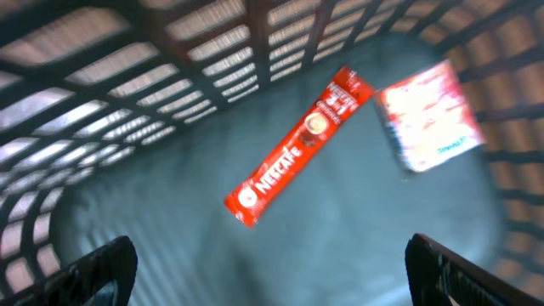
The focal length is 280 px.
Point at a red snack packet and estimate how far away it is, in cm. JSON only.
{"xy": [346, 93], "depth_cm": 23.2}
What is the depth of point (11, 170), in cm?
14.5
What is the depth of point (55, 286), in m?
0.062
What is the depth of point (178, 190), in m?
0.237
